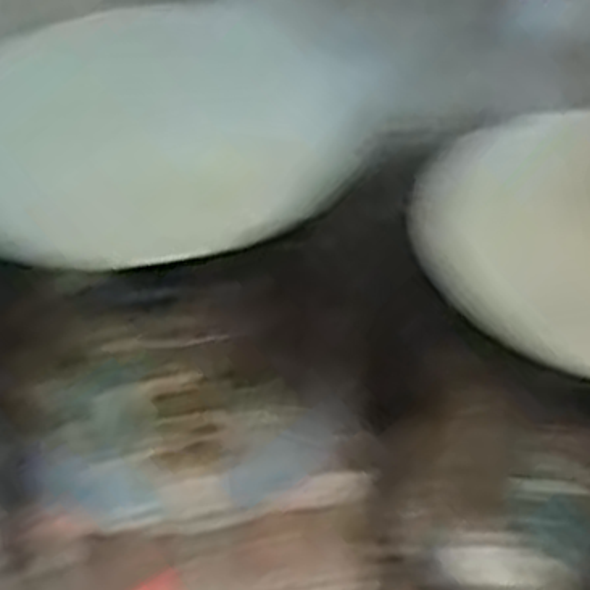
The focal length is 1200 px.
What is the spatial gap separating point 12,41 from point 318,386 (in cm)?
56.2

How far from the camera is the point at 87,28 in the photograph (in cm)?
142.1

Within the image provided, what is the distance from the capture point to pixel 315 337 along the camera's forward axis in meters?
1.167

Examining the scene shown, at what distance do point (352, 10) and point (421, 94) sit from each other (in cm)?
16.5

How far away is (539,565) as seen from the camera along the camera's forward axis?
110.5cm

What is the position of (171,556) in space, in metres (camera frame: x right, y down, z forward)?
(-0.153, 0.326, 1.487)

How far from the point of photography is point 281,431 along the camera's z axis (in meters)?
1.215

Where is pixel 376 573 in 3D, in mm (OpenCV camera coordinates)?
(104, 356, 1513)

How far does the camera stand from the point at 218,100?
1585mm

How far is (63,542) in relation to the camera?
1.370 meters

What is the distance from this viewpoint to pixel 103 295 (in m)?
1.071

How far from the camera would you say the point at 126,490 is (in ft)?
4.145

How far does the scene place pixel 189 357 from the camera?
114.7 centimetres

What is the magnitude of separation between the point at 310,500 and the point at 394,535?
110mm

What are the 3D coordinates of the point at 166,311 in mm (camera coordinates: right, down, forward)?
(-115, 16, 1099)
